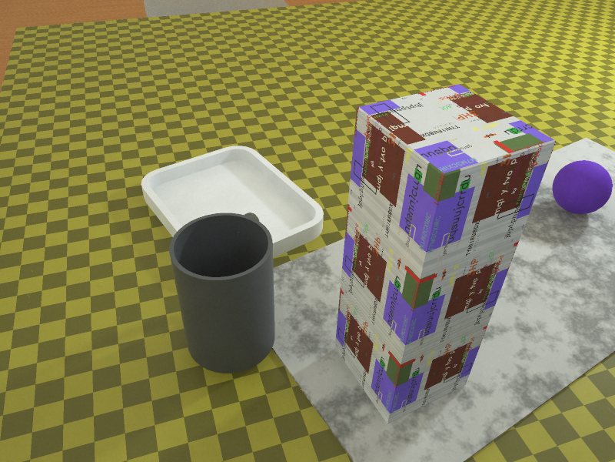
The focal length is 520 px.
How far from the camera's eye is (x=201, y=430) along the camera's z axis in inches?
14.43

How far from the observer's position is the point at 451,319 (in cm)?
32.3

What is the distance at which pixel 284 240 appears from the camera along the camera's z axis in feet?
1.643

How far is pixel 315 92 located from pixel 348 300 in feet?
1.619

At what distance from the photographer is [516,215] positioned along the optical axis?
0.941ft

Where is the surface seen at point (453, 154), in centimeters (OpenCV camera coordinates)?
(7.0, -3.6, 25.0)

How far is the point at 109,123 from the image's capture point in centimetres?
70.2

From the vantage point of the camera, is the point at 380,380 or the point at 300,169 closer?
the point at 380,380

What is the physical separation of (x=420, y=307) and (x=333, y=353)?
139 millimetres

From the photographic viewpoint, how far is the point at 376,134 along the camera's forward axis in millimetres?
276

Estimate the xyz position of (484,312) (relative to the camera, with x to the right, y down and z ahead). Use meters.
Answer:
(0.115, 0.053, 0.339)

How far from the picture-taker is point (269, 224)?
0.540 m

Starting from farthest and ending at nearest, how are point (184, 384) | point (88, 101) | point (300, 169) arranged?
point (88, 101) > point (300, 169) > point (184, 384)

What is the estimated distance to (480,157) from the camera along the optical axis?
248mm

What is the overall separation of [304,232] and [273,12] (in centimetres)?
72.6

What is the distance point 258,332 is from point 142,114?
455 millimetres

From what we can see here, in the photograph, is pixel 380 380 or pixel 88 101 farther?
pixel 88 101

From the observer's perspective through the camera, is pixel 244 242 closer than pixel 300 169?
Yes

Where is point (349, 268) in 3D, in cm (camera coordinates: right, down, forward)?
(2.8, 2.5, 35.3)

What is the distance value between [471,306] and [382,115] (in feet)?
0.438

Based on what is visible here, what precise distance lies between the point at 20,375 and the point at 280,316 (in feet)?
0.672

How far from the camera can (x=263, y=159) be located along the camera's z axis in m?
0.608

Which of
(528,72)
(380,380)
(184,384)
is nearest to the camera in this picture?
(380,380)
